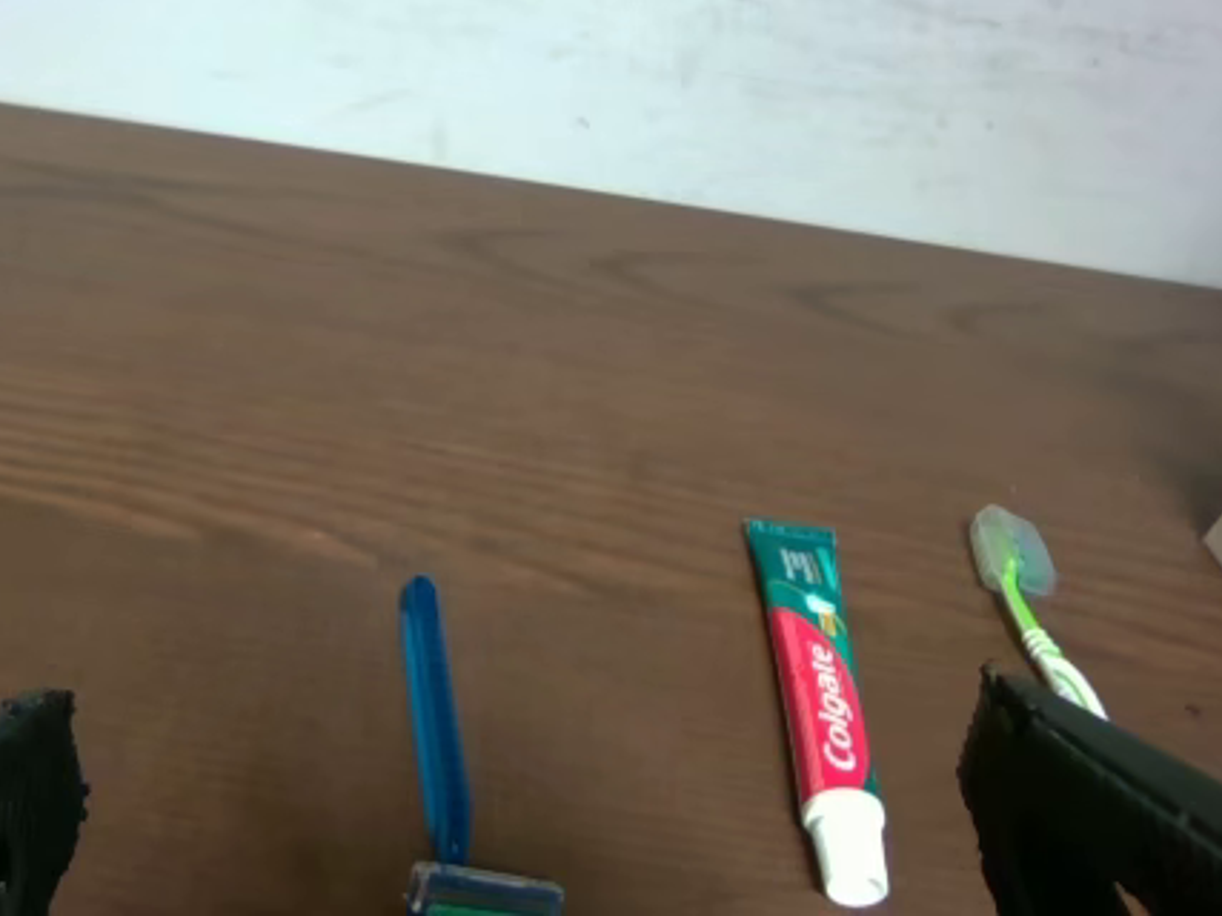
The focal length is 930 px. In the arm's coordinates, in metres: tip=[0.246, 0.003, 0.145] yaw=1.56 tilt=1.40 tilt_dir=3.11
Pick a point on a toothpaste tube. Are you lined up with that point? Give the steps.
Toothpaste tube: at (794, 548)
Going straight down, the gripper lands: below the picture
Gap right in the picture ≈ 0.129 m
Gap up in the picture ≈ 0.188 m
Picture right, in the arm's axes = (cos(yaw), sin(yaw)) = (cos(1.56), sin(1.56)) = (0.011, 1.000)
Picture up, in the arm's axes = (-sin(yaw), cos(yaw)) = (-1.000, 0.011)
Move = gap right × picture right + gap up × picture up = 0.129 × (0.011, 1.000) + 0.188 × (-1.000, 0.011) = (-0.187, 0.131) m
Target = tip + move = (0.246, 0.003) + (-0.187, 0.131) = (0.059, 0.134) m
Length of the move = √((-0.187)² + 0.131²) = 0.228 m
Lined up (within 0.02 m)? 0.228 ≥ 0.02, so no
